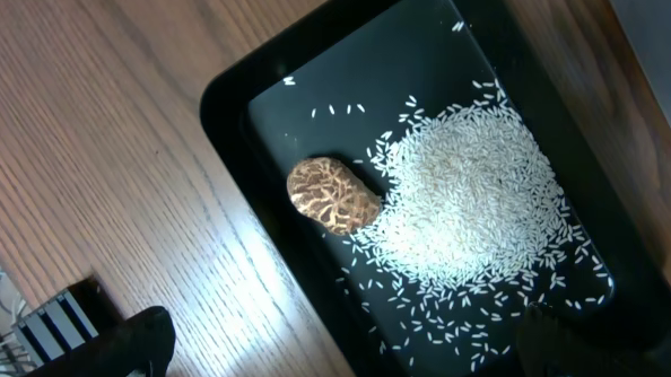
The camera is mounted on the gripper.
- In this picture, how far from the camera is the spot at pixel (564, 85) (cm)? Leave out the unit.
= 23.8
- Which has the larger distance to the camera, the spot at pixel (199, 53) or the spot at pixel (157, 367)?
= spot at pixel (199, 53)
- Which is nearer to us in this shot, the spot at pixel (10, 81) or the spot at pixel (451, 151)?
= spot at pixel (451, 151)
